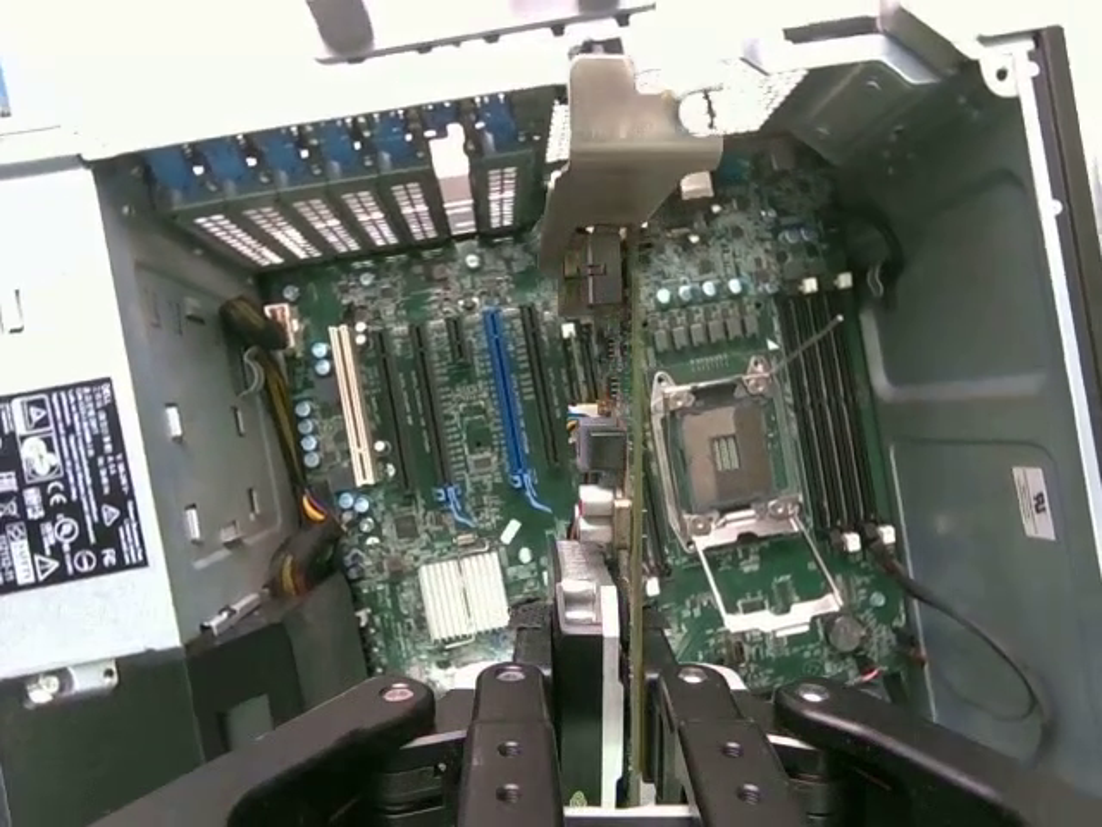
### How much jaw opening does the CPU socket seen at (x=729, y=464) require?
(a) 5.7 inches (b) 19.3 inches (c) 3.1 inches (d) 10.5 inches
(c)

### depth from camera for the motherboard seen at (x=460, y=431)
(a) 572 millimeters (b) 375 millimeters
(b)

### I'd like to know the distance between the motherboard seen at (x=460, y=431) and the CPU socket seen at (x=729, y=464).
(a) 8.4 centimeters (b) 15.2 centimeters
(b)

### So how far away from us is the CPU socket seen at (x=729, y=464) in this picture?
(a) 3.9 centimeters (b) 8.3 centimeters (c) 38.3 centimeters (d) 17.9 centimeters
(c)

